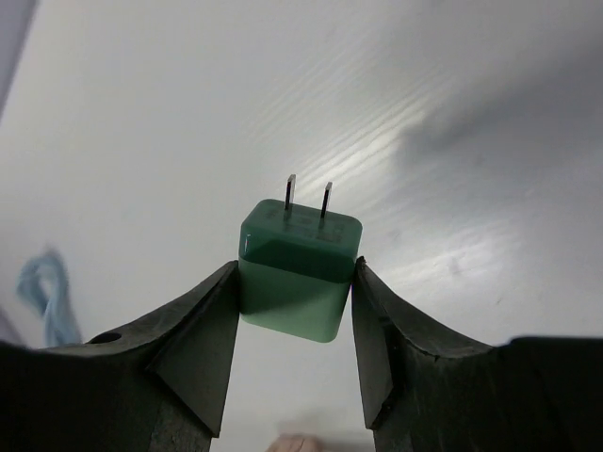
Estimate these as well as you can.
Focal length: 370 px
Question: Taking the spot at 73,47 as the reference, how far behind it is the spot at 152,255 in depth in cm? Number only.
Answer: 6.0

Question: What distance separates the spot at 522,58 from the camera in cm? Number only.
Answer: 14.7

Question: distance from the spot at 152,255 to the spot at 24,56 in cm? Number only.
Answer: 19.9

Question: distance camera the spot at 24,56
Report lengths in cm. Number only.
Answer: 31.2

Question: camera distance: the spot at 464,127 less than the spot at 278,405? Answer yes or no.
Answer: Yes

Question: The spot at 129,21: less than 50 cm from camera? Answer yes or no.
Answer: Yes

